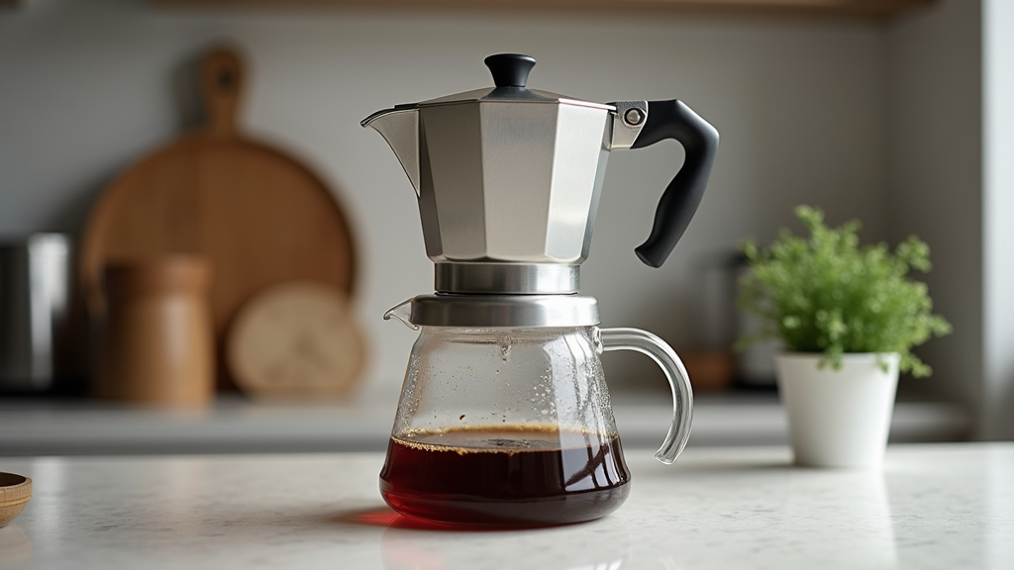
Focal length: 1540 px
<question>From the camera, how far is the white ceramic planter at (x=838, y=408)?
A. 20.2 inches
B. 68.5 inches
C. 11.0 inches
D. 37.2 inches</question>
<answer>D. 37.2 inches</answer>
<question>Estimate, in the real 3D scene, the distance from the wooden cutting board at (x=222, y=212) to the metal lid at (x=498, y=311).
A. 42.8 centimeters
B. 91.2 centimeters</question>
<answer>B. 91.2 centimeters</answer>
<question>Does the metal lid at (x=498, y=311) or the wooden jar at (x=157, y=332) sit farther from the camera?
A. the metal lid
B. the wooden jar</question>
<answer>B. the wooden jar</answer>
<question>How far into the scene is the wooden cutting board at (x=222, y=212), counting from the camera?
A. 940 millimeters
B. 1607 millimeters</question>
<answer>B. 1607 millimeters</answer>
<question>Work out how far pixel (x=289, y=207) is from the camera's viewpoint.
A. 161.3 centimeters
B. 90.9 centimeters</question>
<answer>A. 161.3 centimeters</answer>
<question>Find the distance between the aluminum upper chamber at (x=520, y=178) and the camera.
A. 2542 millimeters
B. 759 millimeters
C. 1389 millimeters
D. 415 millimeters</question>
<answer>B. 759 millimeters</answer>
